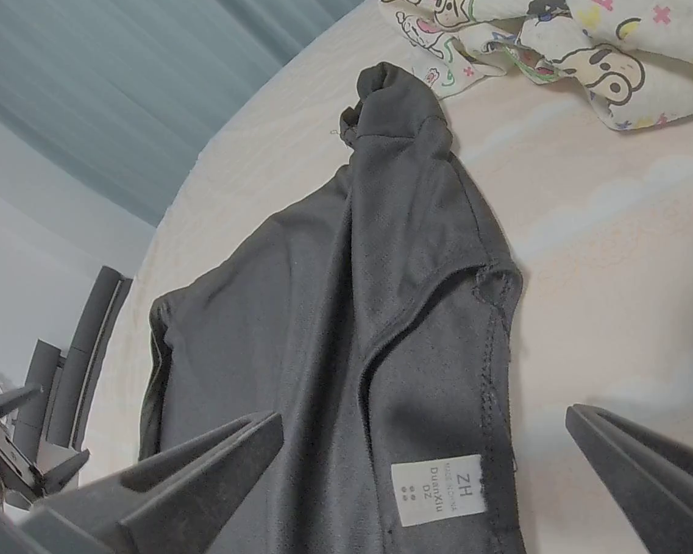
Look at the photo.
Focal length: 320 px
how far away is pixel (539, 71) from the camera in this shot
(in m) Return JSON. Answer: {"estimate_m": 0.139}
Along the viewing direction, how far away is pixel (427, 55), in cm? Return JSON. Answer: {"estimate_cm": 22.3}
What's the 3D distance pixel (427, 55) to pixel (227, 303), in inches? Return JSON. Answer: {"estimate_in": 11.7}
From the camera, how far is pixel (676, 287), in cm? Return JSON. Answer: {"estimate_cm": 7.2}
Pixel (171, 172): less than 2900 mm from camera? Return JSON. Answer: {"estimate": true}
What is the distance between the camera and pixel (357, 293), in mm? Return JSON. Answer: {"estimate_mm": 171}
